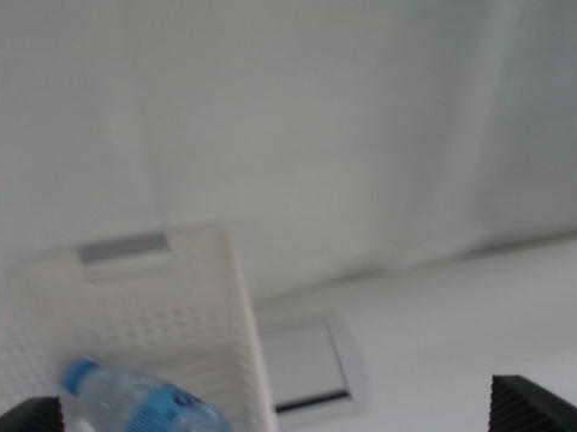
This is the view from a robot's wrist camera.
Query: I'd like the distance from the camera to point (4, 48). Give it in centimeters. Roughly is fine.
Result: 36 cm.
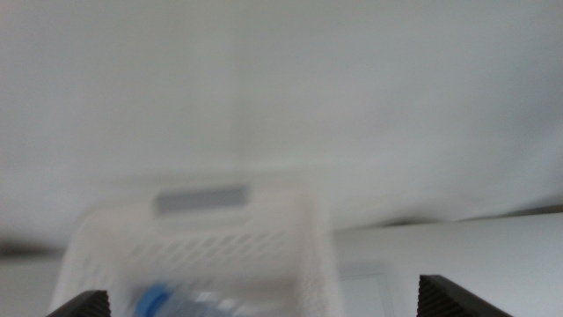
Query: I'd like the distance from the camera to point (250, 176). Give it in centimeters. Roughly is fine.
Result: 33 cm.
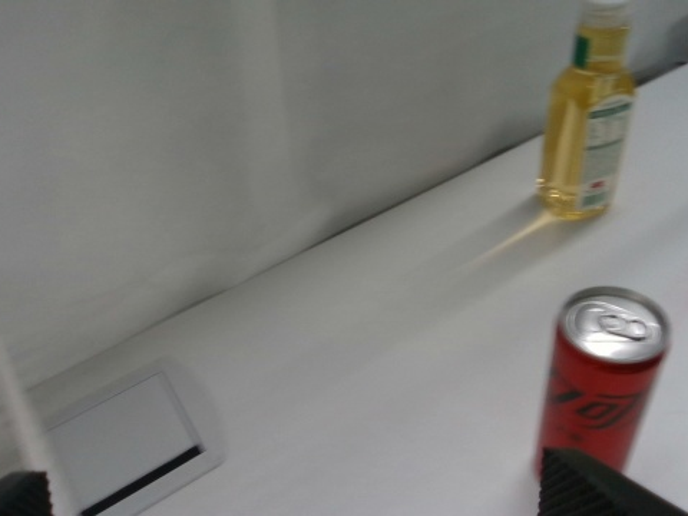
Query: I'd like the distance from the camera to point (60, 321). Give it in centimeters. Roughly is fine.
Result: 49 cm.
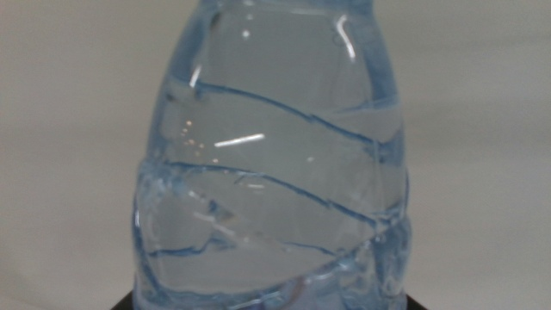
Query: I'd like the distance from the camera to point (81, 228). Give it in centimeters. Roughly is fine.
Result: 28 cm.
